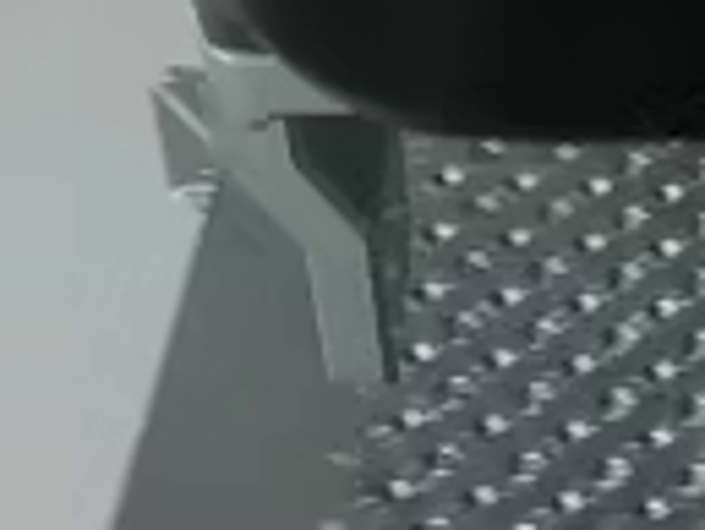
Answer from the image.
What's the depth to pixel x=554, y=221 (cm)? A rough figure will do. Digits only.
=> 44
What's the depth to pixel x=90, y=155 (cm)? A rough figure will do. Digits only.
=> 132
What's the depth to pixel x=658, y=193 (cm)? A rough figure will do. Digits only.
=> 44
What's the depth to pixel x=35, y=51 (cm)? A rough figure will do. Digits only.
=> 140
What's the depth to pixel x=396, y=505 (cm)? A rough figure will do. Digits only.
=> 39
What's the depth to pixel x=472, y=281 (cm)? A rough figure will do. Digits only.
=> 43
